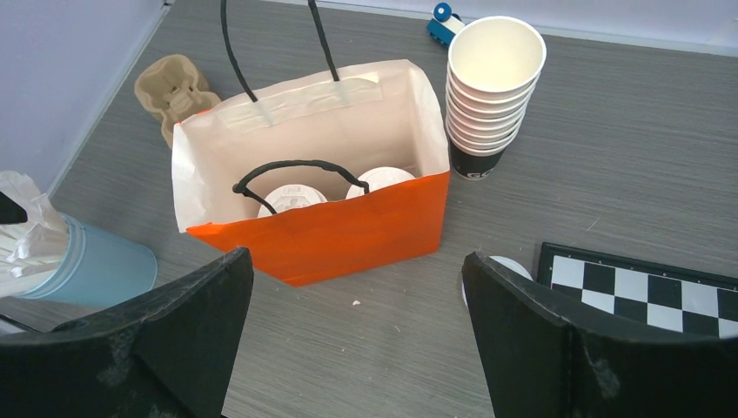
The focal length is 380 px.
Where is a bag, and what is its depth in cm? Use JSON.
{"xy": [357, 124], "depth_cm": 39.1}
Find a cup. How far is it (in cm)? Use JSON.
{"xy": [498, 45], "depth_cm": 37.3}
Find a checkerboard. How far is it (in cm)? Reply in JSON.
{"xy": [677, 300], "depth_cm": 43.9}
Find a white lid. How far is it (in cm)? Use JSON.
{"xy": [293, 196], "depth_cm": 43.2}
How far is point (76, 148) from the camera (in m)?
0.704
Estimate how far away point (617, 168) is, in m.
0.526
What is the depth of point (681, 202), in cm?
49.6
